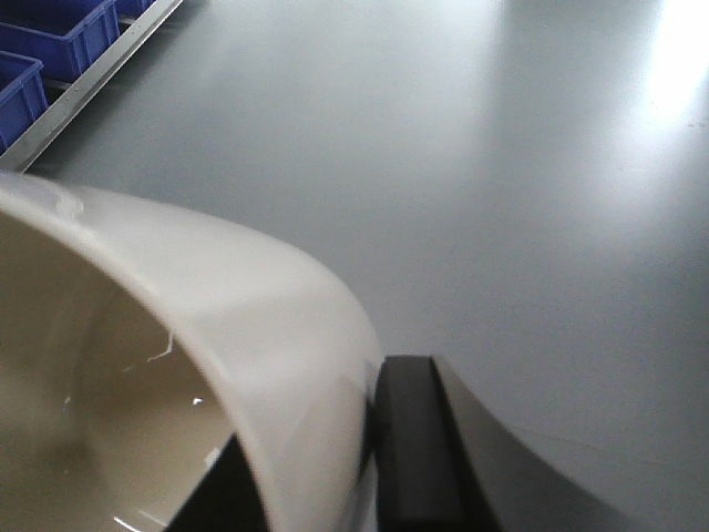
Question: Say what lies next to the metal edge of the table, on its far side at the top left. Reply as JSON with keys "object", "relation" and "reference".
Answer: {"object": "blue plastic bins", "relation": "next to", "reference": "metal edge of the table"}

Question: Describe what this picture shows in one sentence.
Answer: A white, rounded, hollow container is close to the camera with dark gripper fingers at its rim, above a smooth grey surface with blue plastic bins beyond its edge.

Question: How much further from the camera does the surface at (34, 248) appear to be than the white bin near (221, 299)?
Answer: 5.1 centimetres.

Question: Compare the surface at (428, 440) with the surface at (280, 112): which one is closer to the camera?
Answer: The surface at (428, 440).

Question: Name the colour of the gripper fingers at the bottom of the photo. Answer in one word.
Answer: Black

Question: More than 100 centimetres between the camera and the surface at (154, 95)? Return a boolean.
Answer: True

